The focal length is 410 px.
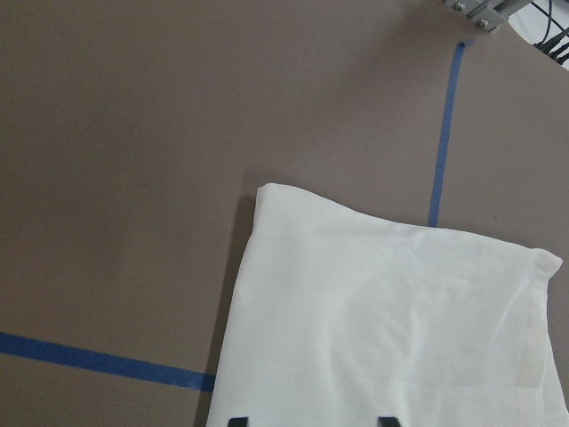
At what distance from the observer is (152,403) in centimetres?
23.8

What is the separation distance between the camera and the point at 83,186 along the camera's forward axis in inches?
9.53

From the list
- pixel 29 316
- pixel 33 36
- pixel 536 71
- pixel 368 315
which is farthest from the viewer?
pixel 536 71

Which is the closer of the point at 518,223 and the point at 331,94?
the point at 331,94

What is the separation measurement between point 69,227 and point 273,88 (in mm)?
168

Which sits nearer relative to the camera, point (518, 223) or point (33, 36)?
point (33, 36)

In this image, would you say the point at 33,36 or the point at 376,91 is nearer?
the point at 33,36

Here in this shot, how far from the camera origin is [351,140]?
0.330 metres

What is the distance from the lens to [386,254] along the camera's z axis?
0.327 meters

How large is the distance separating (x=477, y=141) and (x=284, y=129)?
203 millimetres

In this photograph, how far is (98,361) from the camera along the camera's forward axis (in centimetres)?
23.0

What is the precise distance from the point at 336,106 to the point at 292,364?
197 mm

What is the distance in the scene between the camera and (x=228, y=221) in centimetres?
27.6

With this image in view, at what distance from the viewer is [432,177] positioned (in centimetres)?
36.1

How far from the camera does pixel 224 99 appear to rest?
28.9cm

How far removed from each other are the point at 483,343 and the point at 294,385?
18.0 cm

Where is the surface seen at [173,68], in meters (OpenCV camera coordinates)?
(-0.075, -0.099, 0.277)

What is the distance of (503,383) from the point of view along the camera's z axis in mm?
354

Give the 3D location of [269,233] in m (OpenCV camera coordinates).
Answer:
(-0.010, 0.012, 0.286)

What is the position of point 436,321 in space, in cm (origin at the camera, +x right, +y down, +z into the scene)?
(12.3, 8.6, 33.6)

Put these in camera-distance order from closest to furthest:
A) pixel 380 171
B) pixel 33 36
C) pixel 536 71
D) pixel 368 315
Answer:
pixel 33 36 < pixel 368 315 < pixel 380 171 < pixel 536 71

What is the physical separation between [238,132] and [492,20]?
295 millimetres
